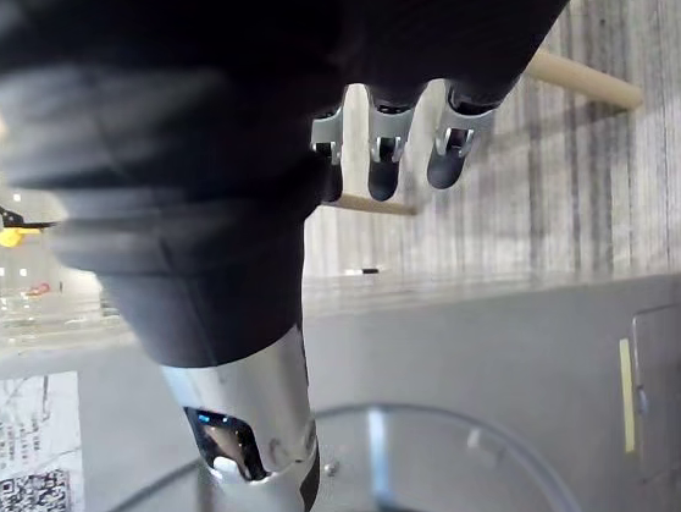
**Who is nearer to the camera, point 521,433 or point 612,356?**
Point 521,433

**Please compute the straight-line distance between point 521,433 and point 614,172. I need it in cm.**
35.2 centimetres

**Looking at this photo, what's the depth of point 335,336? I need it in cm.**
19.0 centimetres

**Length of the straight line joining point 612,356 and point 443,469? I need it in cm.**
18.2 centimetres

